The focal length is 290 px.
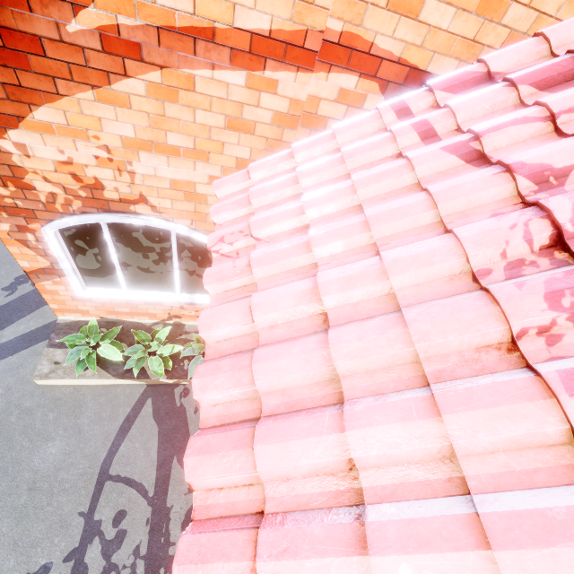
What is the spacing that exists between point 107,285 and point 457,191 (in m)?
4.40

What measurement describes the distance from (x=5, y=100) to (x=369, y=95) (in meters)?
2.86

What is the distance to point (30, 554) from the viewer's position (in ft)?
10.9

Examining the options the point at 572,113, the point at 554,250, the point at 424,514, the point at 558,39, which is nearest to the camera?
the point at 424,514

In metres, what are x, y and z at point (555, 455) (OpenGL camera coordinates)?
(0.94, -0.59, -1.00)

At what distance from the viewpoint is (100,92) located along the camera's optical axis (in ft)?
7.29

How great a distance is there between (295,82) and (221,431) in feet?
8.32

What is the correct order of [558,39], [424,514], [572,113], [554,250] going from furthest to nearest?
[558,39] → [572,113] → [554,250] → [424,514]

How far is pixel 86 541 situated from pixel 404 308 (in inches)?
185

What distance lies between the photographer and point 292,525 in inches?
44.8

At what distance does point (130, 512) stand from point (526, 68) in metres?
6.06

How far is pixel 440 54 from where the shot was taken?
2.22 m

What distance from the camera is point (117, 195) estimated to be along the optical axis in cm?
296

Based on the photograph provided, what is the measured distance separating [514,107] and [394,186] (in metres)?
0.94

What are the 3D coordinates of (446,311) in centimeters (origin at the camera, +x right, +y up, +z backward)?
(73, -11, -131)

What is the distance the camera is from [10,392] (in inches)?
163

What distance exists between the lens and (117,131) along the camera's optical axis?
2.46m

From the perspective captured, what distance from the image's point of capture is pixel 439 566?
3.00 ft

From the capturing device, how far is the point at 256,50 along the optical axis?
82.7 inches

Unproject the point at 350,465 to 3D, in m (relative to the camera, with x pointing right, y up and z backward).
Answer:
(0.26, -0.74, -1.20)

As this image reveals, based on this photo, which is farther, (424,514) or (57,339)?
(57,339)

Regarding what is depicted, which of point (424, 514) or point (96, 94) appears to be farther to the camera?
point (96, 94)

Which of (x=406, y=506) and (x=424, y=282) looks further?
(x=424, y=282)
